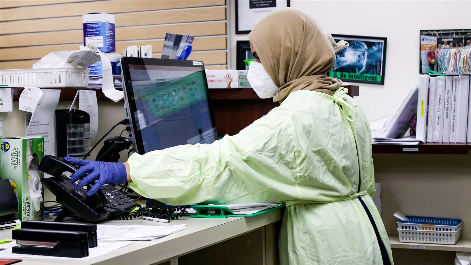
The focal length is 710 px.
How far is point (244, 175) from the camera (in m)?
1.829
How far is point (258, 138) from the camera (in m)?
1.834
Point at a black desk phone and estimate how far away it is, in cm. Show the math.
Location: (79, 197)
Endpoints: (38, 168), (123, 213)
Span in pixels = √((123 − 38)² + (213 − 168)²) = 96 px
Real span ≈ 25.4 cm
Distance = focal length × real span ÷ span in pixels = 710 × 25.4 ÷ 96 = 187.9 cm
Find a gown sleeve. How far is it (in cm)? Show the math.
Location: (222, 168)
Endpoints: (132, 179), (294, 160)
Span in pixels = √((294 − 132)² + (179 − 160)²) = 163 px
Real span ≈ 42.4 cm
Distance = focal length × real span ÷ span in pixels = 710 × 42.4 ÷ 163 = 184.7 cm
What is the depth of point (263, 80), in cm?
220.1
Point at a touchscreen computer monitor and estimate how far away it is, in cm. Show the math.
Location: (166, 103)
Endpoints: (132, 57), (195, 142)
Span in pixels = √((195 − 132)² + (142 − 57)²) = 106 px
Real span ≈ 33.3 cm
Distance = focal length × real span ÷ span in pixels = 710 × 33.3 ÷ 106 = 223.0 cm
